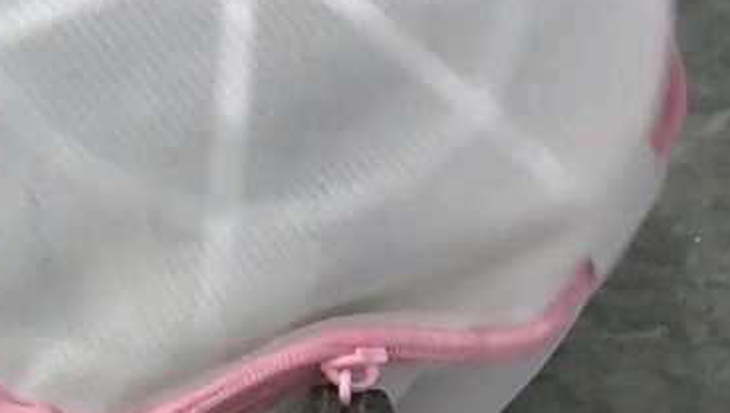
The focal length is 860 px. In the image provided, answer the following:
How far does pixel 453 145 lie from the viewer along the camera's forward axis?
141 mm

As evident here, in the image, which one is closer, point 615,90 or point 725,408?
point 615,90

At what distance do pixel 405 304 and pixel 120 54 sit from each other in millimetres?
59

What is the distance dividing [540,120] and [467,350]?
4.0 cm

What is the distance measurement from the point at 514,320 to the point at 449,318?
0.039 ft

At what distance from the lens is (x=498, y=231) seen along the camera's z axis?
143 mm

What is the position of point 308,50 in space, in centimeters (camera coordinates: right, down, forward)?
(-0.9, -2.4, 13.7)

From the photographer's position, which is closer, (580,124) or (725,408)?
(580,124)

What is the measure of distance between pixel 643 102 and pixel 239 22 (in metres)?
0.069

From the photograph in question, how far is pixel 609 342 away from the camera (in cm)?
24.3

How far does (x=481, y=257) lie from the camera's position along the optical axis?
14.4cm

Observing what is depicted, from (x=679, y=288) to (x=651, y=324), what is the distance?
0.013 m

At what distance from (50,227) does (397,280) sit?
55mm

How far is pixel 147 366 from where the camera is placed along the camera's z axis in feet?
0.443

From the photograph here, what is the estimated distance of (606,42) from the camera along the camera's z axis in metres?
0.149

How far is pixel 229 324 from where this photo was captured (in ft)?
0.448

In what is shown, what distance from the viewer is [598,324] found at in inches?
9.71

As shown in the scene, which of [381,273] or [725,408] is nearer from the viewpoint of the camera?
[381,273]

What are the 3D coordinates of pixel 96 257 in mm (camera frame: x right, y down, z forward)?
(-41, 8, 134)

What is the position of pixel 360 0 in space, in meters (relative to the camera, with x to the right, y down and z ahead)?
(-0.001, -0.032, 0.139)

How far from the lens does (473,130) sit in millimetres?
141
